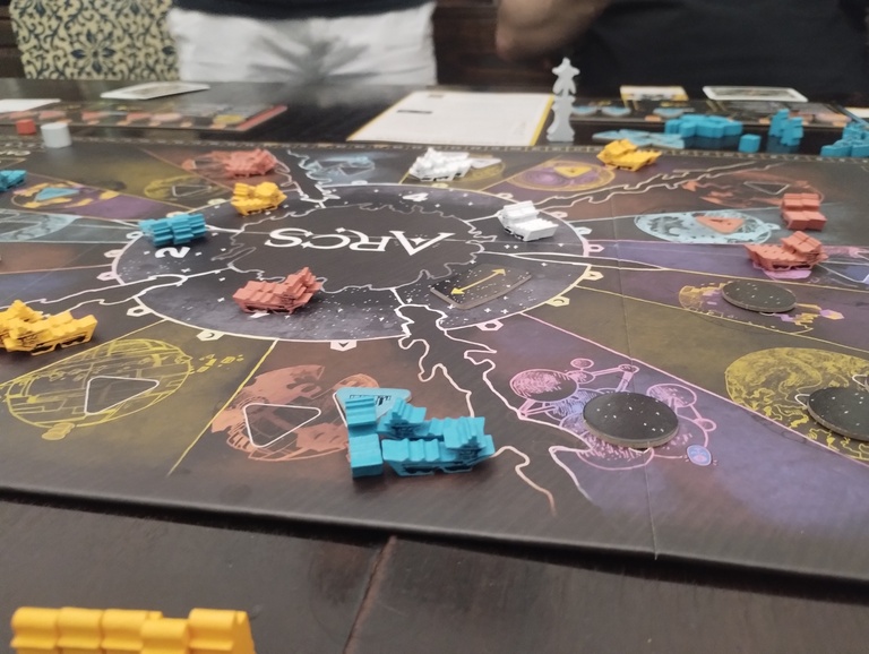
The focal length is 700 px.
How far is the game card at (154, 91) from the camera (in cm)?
78.2
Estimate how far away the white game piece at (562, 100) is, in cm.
56.5
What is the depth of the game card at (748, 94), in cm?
69.4
